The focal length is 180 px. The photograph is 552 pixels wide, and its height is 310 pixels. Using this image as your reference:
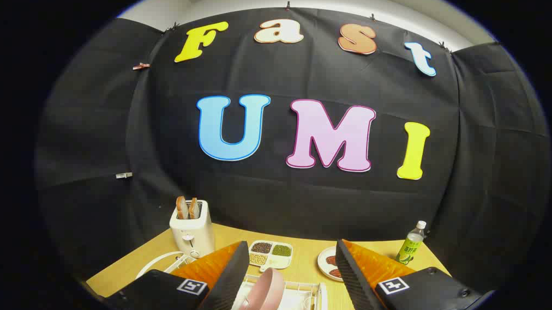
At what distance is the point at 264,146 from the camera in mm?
721

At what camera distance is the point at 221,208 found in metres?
0.768

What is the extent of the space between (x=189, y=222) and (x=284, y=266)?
13.16 inches

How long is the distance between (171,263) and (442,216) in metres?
1.315

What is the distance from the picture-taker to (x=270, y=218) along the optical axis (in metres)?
0.740

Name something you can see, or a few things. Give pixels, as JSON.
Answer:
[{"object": "dish rack", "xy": [318, 308]}]

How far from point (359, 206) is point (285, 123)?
1.691 feet

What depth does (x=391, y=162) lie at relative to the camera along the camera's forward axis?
0.662 meters

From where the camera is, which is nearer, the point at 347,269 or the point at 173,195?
the point at 347,269

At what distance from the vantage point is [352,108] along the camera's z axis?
2.187 ft

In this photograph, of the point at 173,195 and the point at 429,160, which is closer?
the point at 429,160

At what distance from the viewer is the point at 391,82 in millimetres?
632

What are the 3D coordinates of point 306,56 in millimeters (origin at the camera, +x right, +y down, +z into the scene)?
(116, -505, 669)

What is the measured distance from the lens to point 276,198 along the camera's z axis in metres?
0.731

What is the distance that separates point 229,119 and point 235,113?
0.120ft

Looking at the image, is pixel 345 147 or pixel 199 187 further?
pixel 199 187

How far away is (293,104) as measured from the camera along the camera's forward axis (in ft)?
2.277

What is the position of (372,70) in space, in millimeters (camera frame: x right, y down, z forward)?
(418, -457, 639)
